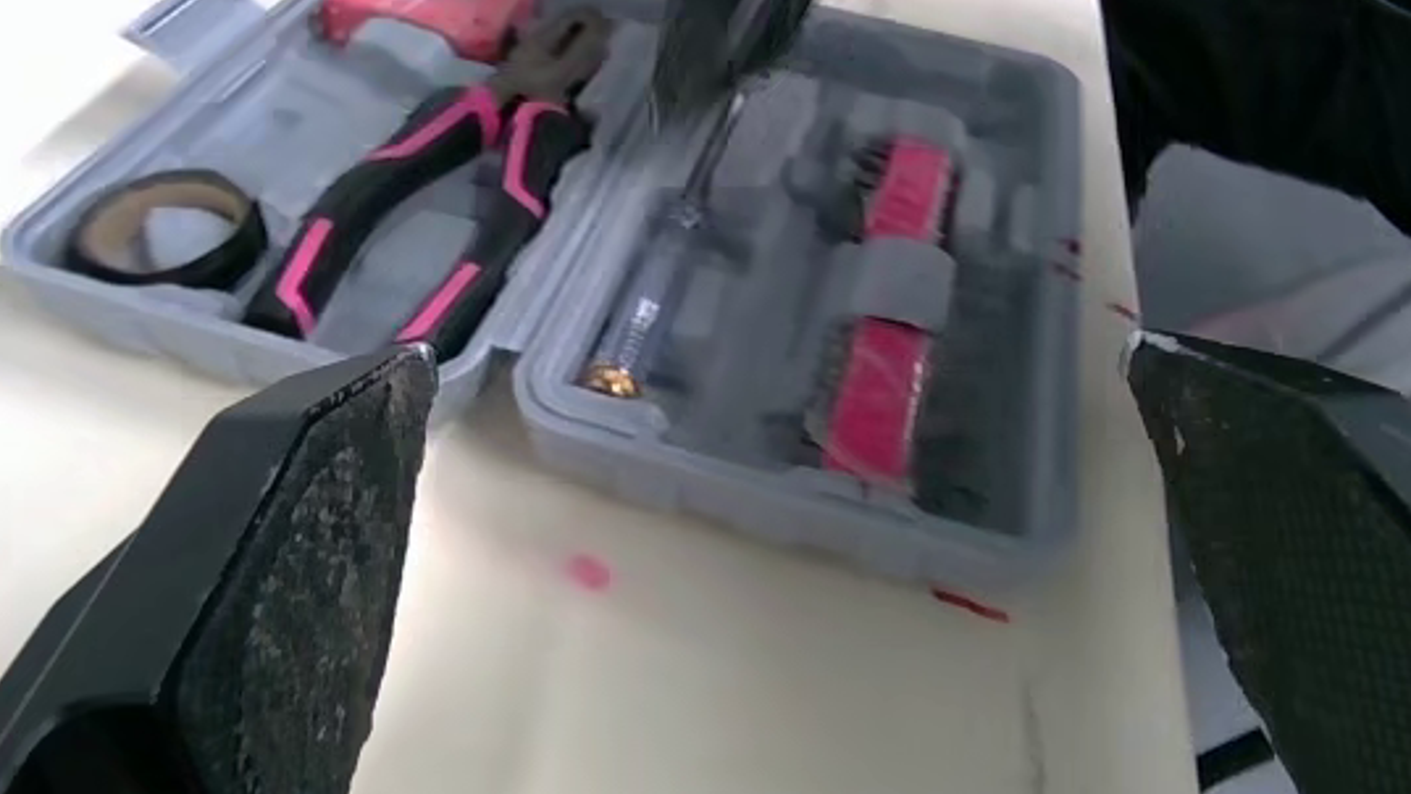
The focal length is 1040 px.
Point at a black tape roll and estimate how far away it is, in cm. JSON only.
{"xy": [111, 224], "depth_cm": 24.9}
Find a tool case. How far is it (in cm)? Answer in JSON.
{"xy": [274, 106], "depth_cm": 29.9}
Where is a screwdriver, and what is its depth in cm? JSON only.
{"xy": [618, 369], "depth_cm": 23.0}
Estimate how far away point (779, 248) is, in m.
0.272
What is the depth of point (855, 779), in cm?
18.7
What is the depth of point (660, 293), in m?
0.252
